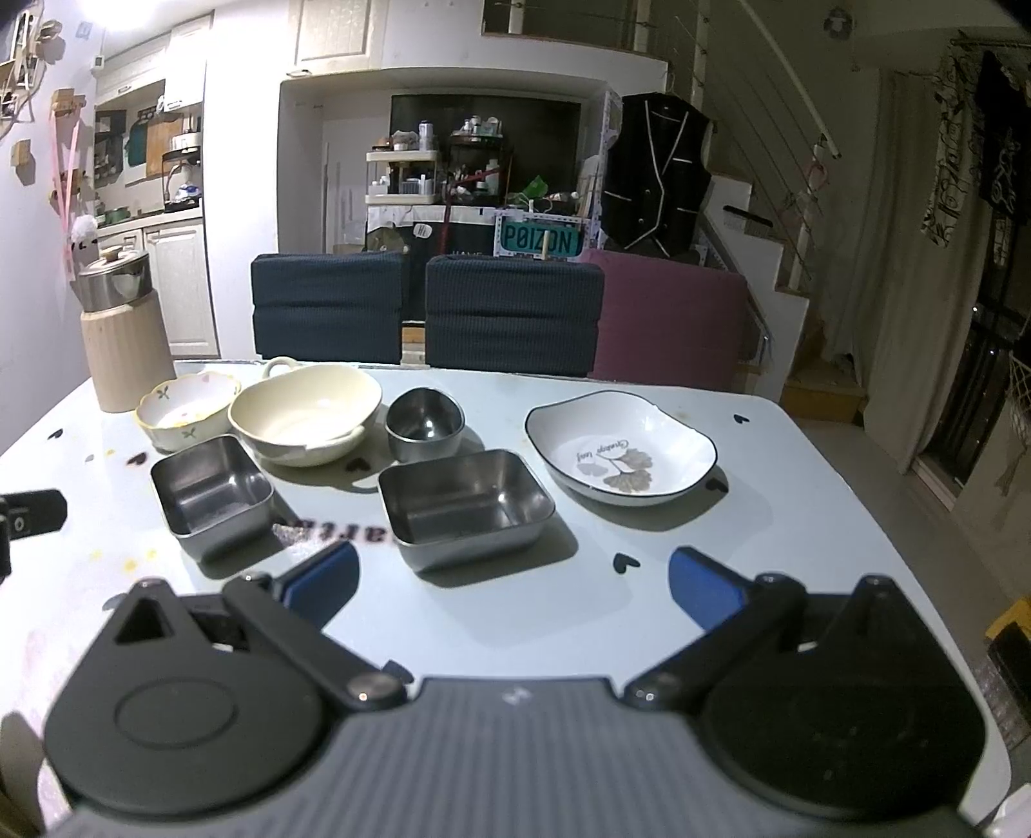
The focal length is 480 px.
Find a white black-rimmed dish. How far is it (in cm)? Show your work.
Location: (620, 445)
Edge pixels: (535, 448), (716, 448)
Size in pixels = 716 - 535 = 181 px
Real size ~ 19.2 cm
Depth = focal length * real size / size in pixels = 480 * 19.2 / 181 = 50.9 cm
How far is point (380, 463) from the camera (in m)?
0.46
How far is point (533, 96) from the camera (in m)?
1.93
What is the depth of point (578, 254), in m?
2.01
